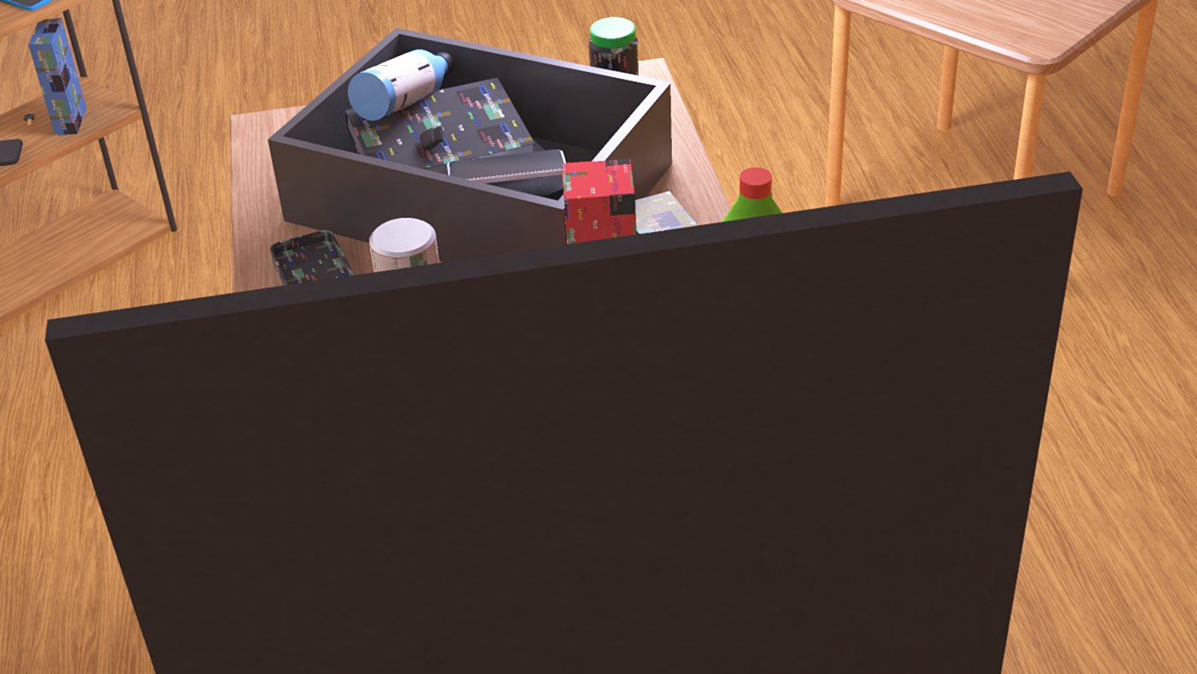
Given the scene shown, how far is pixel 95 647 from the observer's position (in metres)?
2.33

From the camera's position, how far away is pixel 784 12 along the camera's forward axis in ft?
12.18

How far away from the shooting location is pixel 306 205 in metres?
2.01

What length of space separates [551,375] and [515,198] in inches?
32.97

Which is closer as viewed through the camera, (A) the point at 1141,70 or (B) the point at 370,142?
(B) the point at 370,142

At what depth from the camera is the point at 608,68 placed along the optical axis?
2.10 metres

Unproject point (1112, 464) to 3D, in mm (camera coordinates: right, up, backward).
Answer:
(796, -197, -2524)

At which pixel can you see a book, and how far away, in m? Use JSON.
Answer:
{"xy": [462, 122], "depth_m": 2.042}

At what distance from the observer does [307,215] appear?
2.02m

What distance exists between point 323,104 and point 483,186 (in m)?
0.30

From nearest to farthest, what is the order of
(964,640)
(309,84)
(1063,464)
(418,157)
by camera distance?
(964,640) → (418,157) → (1063,464) → (309,84)

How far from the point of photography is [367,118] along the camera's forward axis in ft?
6.59

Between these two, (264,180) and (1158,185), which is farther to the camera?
(1158,185)

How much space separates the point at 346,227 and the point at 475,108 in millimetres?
227

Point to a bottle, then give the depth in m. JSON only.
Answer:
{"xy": [398, 83], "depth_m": 2.001}

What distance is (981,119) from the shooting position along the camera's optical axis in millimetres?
3319

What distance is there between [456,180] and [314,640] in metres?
0.84

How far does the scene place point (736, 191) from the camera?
10.357 ft

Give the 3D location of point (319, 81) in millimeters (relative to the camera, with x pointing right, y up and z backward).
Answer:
(-610, 558, -3562)
